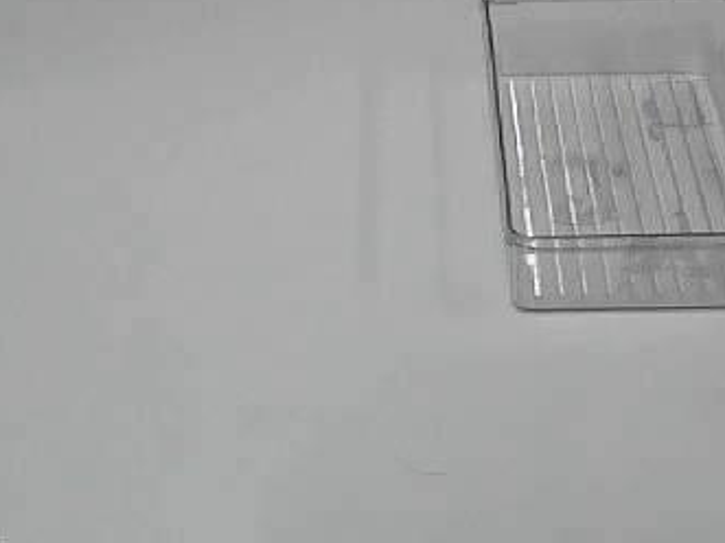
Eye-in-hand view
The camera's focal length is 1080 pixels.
**What distance is pixel <231, 467> from the camera at?**
422 mm

**Which is the far one, pixel <616, 141> or pixel <472, 329>?**
pixel <616, 141>

**What's the camera depth reading for pixel <325, 482>?**
415 mm

**what is distance of pixel <152, 539> to the camera**
401 mm

**Along the viewing direction, how far away is pixel <430, 191>?**
531 mm

